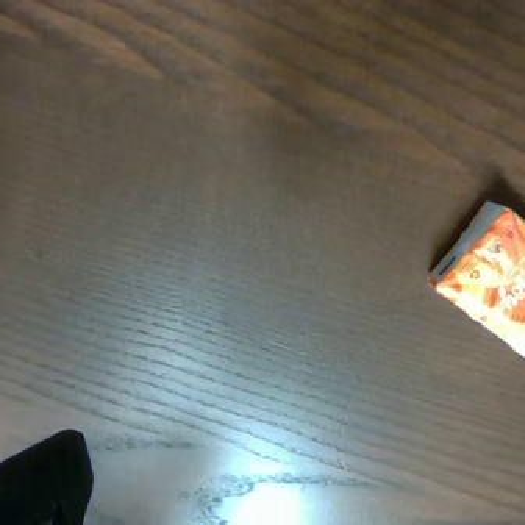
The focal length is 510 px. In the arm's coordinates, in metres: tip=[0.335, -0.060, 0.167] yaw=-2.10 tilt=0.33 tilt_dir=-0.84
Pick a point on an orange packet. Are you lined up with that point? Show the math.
Orange packet: pixel (507, 274)
Going straight down, the gripper lands at: (291, 298)
Gap right in the picture ≈ 0.102 m
Gap up in the picture ≈ 0.018 m
Picture right, in the arm's axes = (cos(yaw), sin(yaw)) = (cos(-2.10), sin(-2.10)) = (-0.505, -0.863)
Picture up, in the arm's axes = (-sin(yaw), cos(yaw)) = (0.863, -0.505)
Move = gap right × picture right + gap up × picture up = 0.102 × (-0.505, -0.863) + 0.018 × (0.863, -0.505) = (-0.036, -0.097) m
New position = tip + move = (0.335, -0.060) + (-0.036, -0.097) = (0.299, -0.157) m
Length of the move = √((-0.036)² + (-0.097)²) = 0.103 m
Lined up (within 0.02 m)? 0.103 ≥ 0.02, so no
